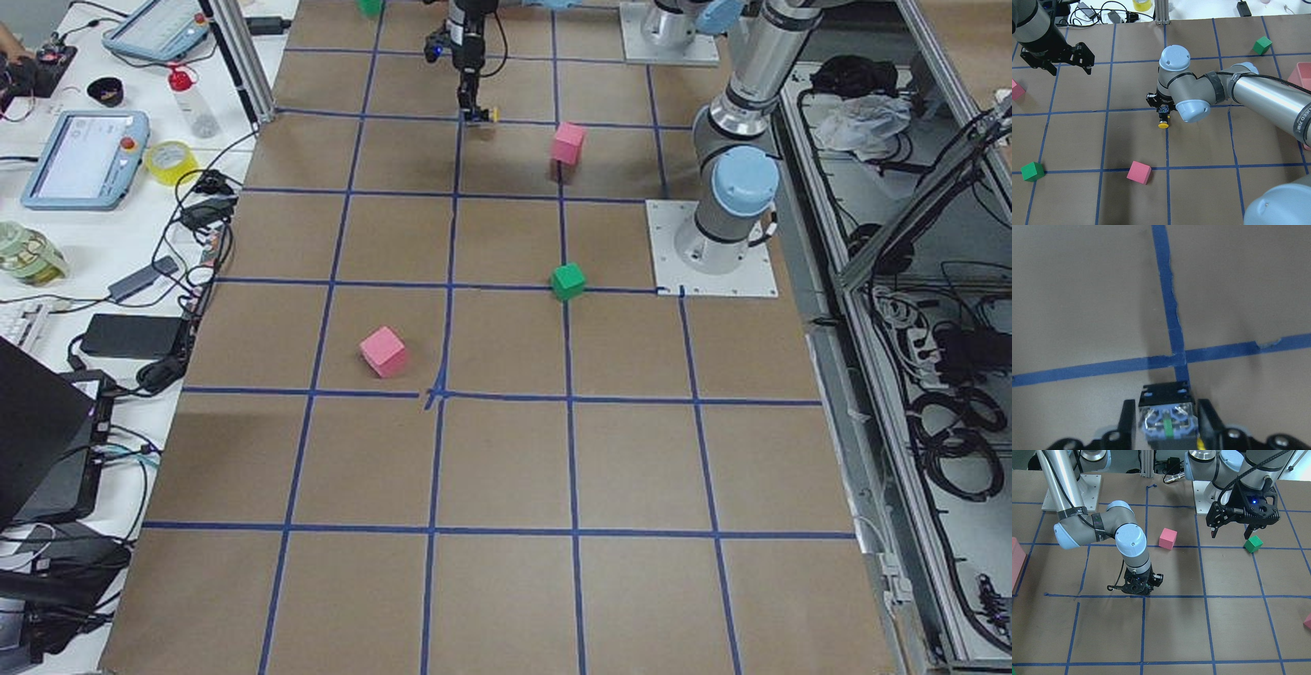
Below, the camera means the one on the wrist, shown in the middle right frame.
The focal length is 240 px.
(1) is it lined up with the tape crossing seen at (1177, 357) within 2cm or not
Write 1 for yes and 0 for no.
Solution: 0
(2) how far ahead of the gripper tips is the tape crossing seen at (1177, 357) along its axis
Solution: 1.8cm forward.
